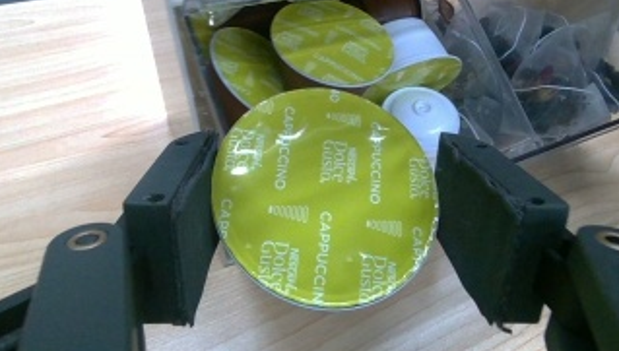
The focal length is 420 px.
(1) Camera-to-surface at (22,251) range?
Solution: 21.5 centimetres.
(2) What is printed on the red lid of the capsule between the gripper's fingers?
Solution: The lid is yellow-green rather than red, and it is printed with "Cappuccino" and "Nescafé Dolce Gusto".
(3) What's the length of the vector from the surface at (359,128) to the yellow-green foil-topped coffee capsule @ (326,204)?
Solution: 1.9 centimetres.
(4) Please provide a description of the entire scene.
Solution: A black two-fingered gripper holds a coffee capsule with a yellow-green foil lid above a light wooden surface. Behind it, a clear container holds further capsules, some with matching lids. To the right, another compartment contains what appear to be translucent bags with strings and dark contents.
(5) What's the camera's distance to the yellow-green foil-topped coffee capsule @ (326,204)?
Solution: 8.6 centimetres.
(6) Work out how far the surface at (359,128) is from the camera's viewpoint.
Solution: 9.2 centimetres.
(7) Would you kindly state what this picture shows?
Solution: The picture shows a gripper grasping a green-lidded beverage capsule in front of a transparent container of similar capsules on a wooden surface.
